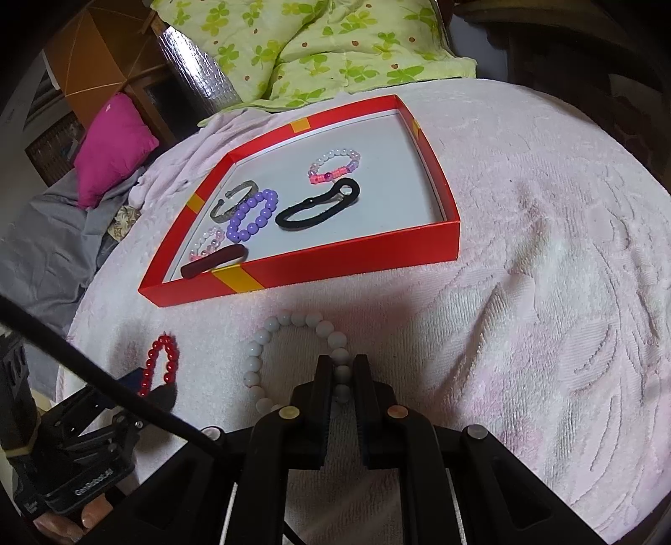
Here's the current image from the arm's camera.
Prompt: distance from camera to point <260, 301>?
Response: About 16.7cm from the camera.

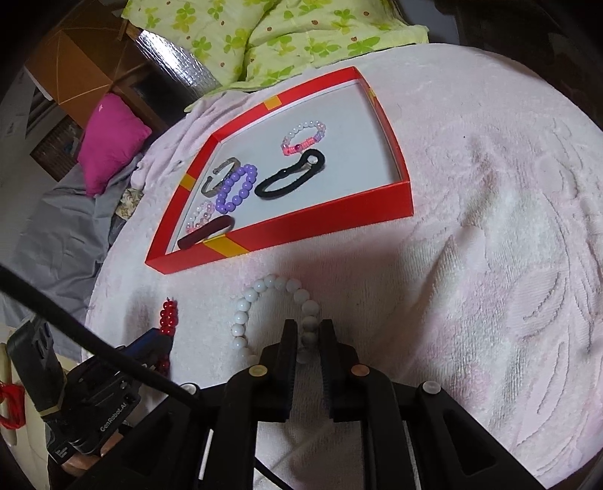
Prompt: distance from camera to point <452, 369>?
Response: About 8.6cm from the camera.

